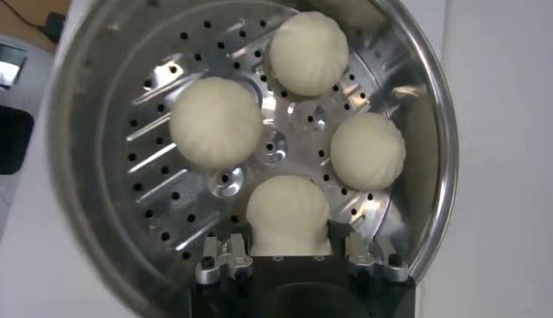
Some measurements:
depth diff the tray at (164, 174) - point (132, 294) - 0.074 metres
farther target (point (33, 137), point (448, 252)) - Point (448, 252)
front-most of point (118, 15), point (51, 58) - Point (118, 15)
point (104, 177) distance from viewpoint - 0.217 metres
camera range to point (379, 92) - 0.300 metres
